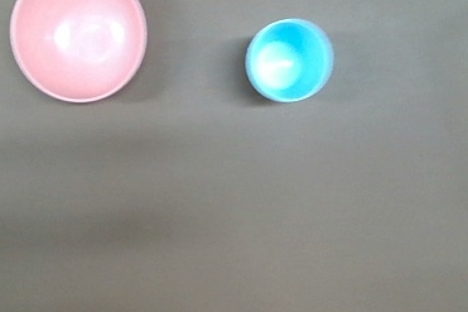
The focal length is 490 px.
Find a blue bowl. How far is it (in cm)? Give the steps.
Pixel: (289, 56)
Edge pixels: (289, 19), (289, 101)
Apparent size = 101 − 19 = 82 px
Physical size ≈ 8.1 cm
Distance = focal length × physical size / apparent size = 490 × 8.1 / 82 = 48.4 cm
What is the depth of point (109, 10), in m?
0.520
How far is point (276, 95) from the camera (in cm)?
51.0
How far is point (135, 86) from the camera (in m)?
0.547
